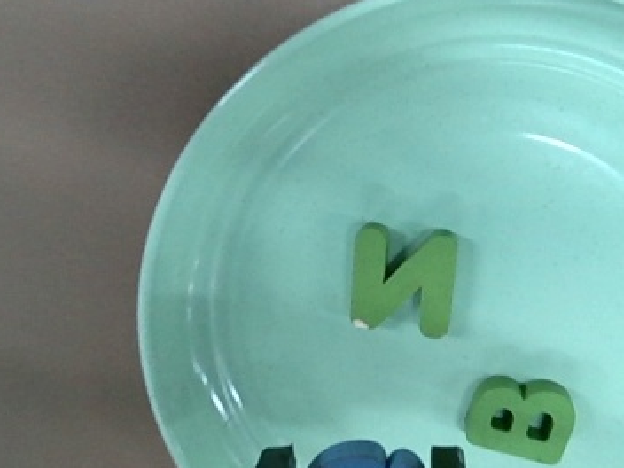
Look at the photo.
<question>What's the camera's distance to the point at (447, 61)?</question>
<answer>About 0.183 m.</answer>
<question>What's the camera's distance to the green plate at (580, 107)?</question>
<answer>About 0.180 m.</answer>
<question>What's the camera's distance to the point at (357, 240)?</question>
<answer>About 0.200 m.</answer>
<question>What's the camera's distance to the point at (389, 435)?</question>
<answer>About 0.218 m.</answer>
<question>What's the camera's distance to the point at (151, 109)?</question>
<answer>About 0.210 m.</answer>
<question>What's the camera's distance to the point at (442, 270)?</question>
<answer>About 0.194 m.</answer>
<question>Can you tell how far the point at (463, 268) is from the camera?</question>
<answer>About 0.200 m.</answer>
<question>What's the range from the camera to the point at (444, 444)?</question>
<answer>About 0.215 m.</answer>
